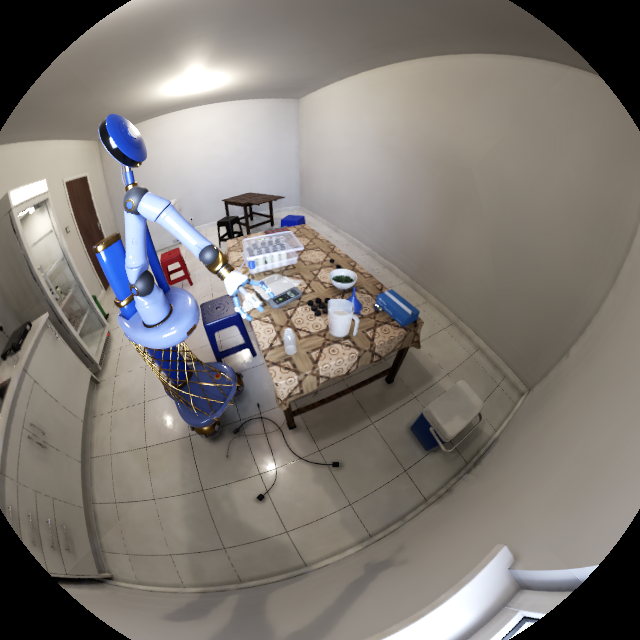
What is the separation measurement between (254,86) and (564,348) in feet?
16.283

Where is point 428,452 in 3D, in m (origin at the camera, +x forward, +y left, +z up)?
(1.178, -0.716, -0.874)

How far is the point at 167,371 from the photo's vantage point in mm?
1092

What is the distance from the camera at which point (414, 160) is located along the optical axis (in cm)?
176.8

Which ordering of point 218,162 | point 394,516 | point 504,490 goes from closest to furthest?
point 504,490 < point 394,516 < point 218,162

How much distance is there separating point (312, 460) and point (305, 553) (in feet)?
1.989

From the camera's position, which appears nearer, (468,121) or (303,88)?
(468,121)

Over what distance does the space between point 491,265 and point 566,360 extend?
1012 mm

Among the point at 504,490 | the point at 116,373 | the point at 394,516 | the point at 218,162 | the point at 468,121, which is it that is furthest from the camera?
the point at 218,162

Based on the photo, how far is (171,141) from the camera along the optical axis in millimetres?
2604

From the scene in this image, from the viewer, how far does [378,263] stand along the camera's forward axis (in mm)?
2928

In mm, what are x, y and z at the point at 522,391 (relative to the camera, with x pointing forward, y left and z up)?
(1380, -1854, -655)

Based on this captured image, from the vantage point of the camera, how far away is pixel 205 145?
3006 millimetres

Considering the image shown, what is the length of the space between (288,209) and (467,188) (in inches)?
163.81

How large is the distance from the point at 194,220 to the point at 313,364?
4597 mm

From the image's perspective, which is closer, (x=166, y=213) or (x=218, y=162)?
(x=166, y=213)

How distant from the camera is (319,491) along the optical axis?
1035 millimetres

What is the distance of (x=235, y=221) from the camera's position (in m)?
3.115

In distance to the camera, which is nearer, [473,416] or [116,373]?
[473,416]

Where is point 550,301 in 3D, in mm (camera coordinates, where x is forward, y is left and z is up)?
(1040, -1736, 139)

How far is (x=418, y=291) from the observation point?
243.2 cm

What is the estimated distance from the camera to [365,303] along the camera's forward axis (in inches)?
49.10

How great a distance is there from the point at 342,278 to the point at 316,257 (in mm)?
397
